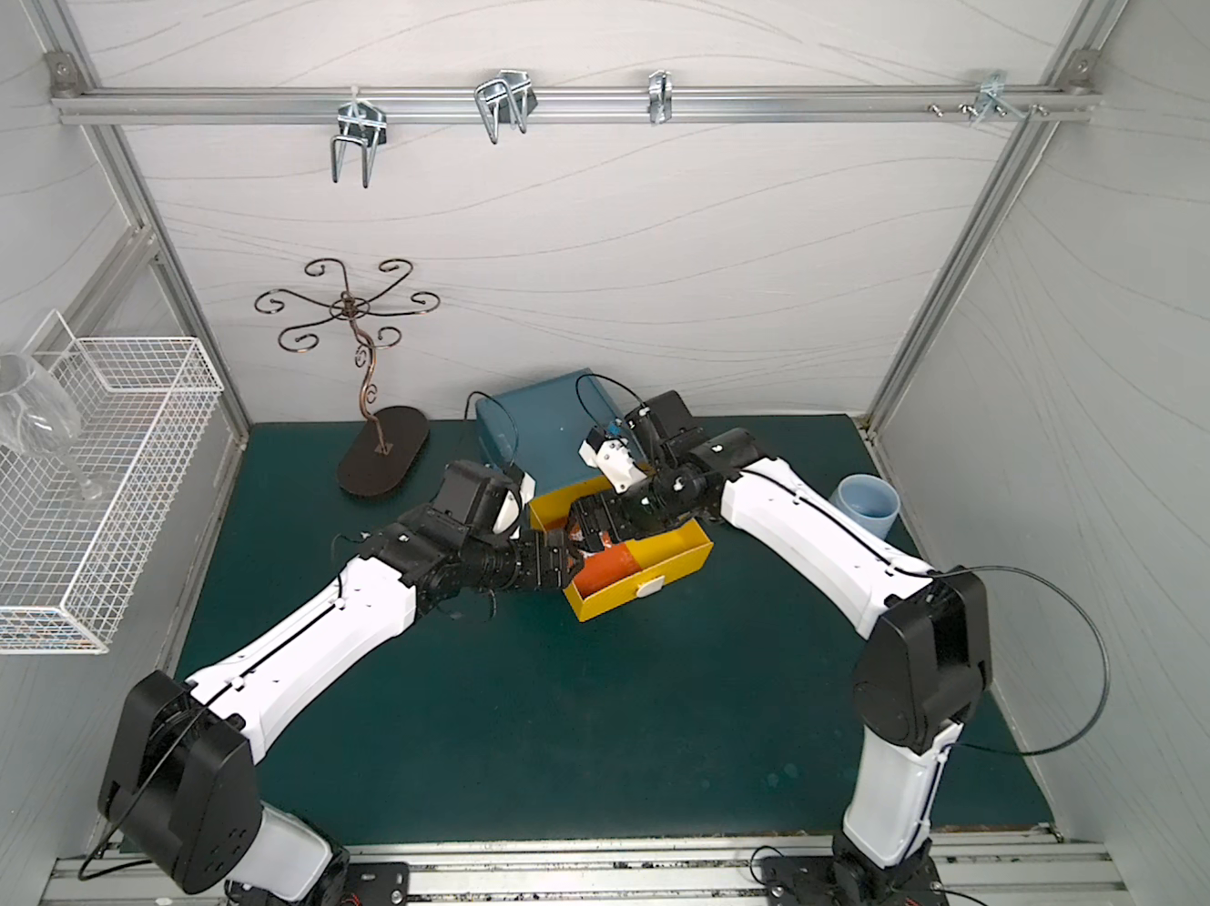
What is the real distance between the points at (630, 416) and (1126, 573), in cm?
59.2
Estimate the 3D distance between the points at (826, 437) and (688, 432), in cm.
65.4
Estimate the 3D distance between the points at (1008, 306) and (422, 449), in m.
0.918
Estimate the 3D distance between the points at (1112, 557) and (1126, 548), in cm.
2.2
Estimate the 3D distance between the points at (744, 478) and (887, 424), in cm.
80.0
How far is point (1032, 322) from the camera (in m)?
0.897
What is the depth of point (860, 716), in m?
0.549
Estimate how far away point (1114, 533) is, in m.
0.769
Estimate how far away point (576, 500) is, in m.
0.776
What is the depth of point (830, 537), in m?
0.563
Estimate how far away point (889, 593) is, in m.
0.504
